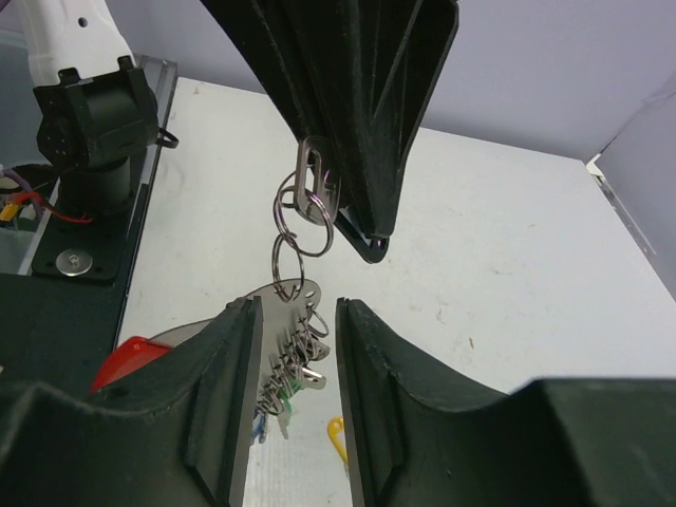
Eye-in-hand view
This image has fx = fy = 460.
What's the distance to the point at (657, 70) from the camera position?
Looks like 73.7 cm.
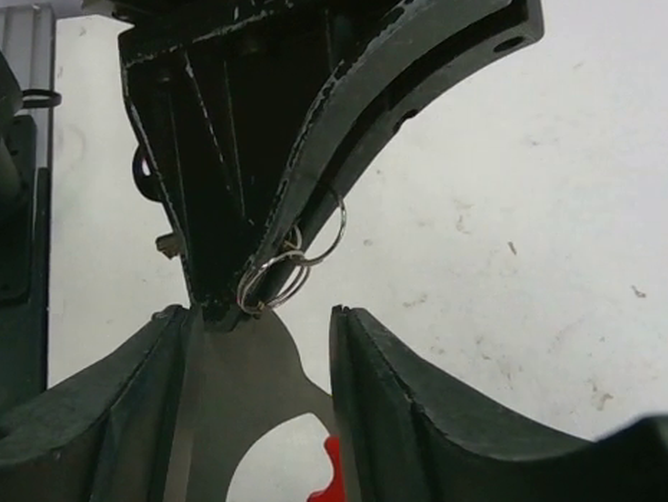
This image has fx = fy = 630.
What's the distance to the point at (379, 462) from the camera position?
Looks like 8.9 cm.
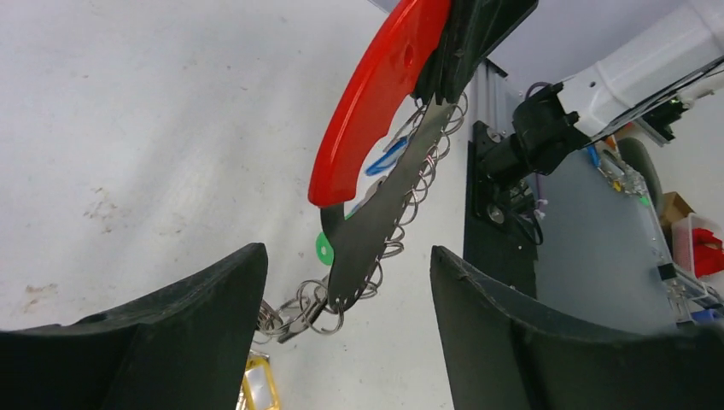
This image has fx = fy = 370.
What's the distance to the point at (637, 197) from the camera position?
Looks like 84.9 cm.
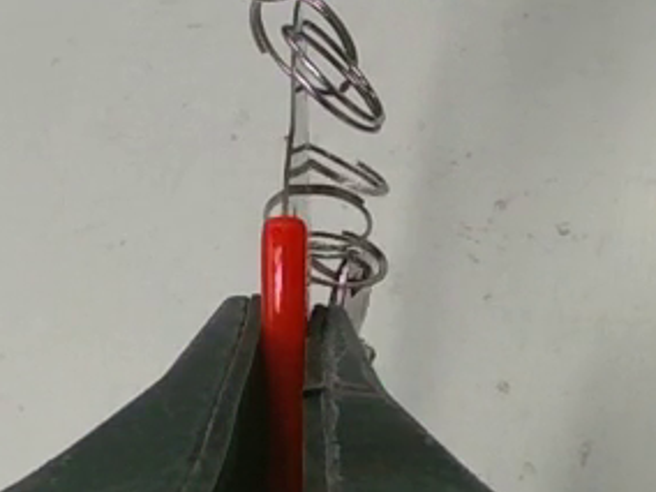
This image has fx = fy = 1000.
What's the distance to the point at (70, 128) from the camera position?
Looks like 63.0 cm.
